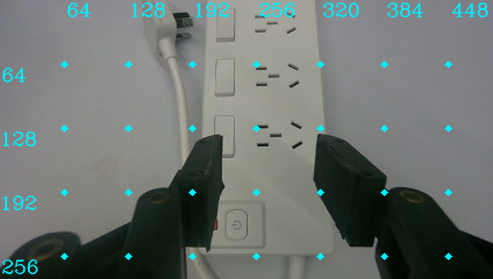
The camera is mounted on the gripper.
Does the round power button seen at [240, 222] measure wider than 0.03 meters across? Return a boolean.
false
